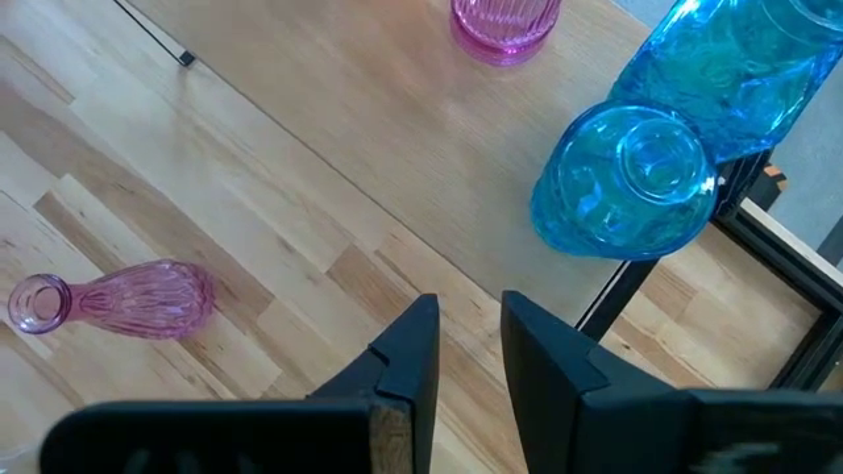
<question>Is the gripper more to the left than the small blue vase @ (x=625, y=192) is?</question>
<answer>yes</answer>
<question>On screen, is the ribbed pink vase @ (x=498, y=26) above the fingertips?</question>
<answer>Yes.</answer>
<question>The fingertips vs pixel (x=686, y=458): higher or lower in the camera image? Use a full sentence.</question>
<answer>In the camera image, the fingertips appear higher than pixel (x=686, y=458).</answer>
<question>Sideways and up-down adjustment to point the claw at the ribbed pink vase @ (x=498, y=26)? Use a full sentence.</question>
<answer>To face the ribbed pink vase @ (x=498, y=26) head-on, the hand should translate 28 mm to the right and 82 mm up.</answer>
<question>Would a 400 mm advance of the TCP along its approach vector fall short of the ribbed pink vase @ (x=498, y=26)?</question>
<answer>no</answer>
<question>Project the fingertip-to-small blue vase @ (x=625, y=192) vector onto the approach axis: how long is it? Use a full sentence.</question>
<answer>The approach-axis offset between the TCP and the small blue vase @ (x=625, y=192) is 62 mm.</answer>
